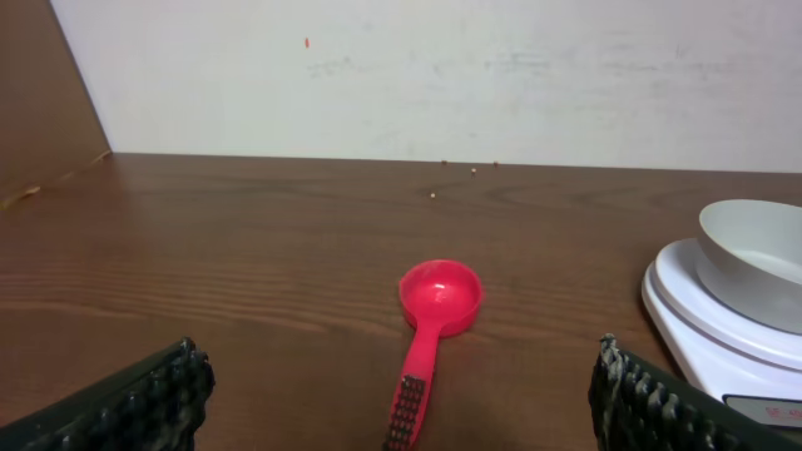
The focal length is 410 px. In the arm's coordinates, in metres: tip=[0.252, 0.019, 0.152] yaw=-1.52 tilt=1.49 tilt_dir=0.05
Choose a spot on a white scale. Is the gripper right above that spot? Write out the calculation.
White scale: at (736, 356)
Going straight down, the gripper lands: below the image
Error right in the image ≈ 0.224 m
Error up in the image ≈ 0.124 m
Image right, in the arm's axes = (cos(yaw), sin(yaw)) = (cos(-1.52), sin(-1.52)) = (0.051, -0.999)
Image up, in the arm's axes = (-sin(yaw), cos(yaw)) = (0.999, 0.051)
Move = error right × image right + error up × image up = 0.224 × (0.051, -0.999) + 0.124 × (0.999, 0.051) = (0.135, -0.217) m
Target = tip + move = (0.252, 0.019) + (0.135, -0.217) = (0.387, -0.198) m
Length of the move = √(0.135² + (-0.217)²) = 0.256 m
Lined up (within 0.02 m)? 0.256 ≥ 0.02, so no
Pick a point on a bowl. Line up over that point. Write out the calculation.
Bowl: at (749, 238)
Going straight down, the gripper lands: below the image
Error right in the image ≈ 0.286 m
Error up in the image ≈ 0.218 m
Image right, in the arm's axes = (cos(yaw), sin(yaw)) = (cos(-1.52), sin(-1.52)) = (0.051, -0.999)
Image up, in the arm's axes = (-sin(yaw), cos(yaw)) = (0.999, 0.051)
Move = error right × image right + error up × image up = 0.286 × (0.051, -0.999) + 0.218 × (0.999, 0.051) = (0.232, -0.275) m
Target = tip + move = (0.252, 0.019) + (0.232, -0.275) = (0.484, -0.256) m
Length of the move = √(0.232² + (-0.275)²) = 0.360 m
Lined up before moving (within 0.02 m)? 0.360 ≥ 0.02, so no
